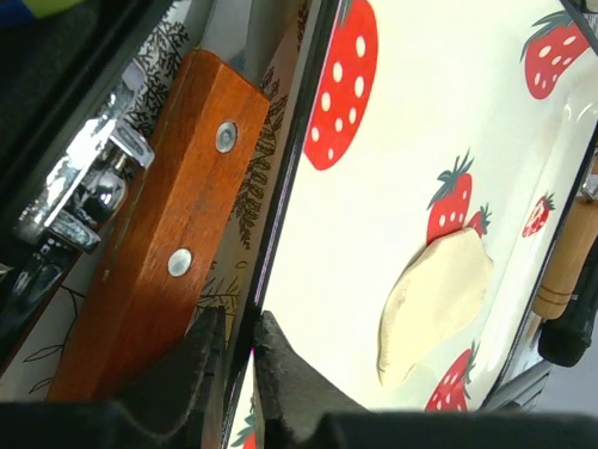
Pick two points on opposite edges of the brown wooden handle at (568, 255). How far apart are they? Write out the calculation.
Actual size: about 12.3 cm
Edges: (542, 317), (593, 200)
Size in the image = sqrt((593 - 542)^2 + (317 - 200)^2) = 128 px
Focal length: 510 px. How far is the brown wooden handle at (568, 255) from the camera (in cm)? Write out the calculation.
Depth = focal length * actual size / size in the image = 510 * 12.3 / 128 = 49.0 cm
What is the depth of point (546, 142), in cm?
33.2
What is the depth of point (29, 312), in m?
0.099
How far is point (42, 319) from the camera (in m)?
0.113
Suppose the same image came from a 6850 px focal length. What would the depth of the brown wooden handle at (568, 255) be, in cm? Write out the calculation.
Depth = focal length * actual size / size in the image = 6850 * 12.3 / 128 = 658.2 cm
